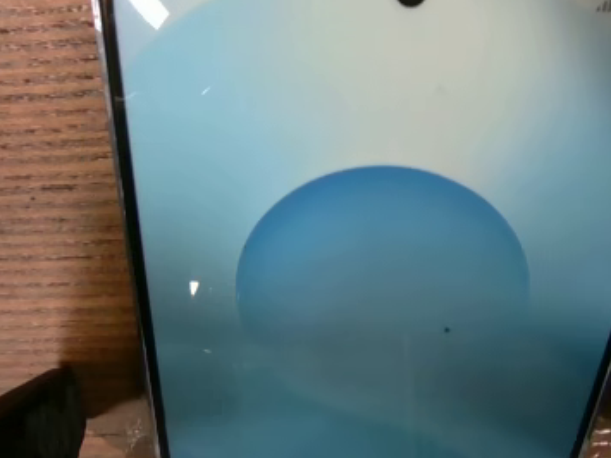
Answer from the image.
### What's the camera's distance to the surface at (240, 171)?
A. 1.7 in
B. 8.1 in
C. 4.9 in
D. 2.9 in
D

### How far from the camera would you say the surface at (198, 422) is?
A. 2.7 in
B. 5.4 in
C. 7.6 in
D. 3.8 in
D

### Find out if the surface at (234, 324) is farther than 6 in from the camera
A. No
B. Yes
A

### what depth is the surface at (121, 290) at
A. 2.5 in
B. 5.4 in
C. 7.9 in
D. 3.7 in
D

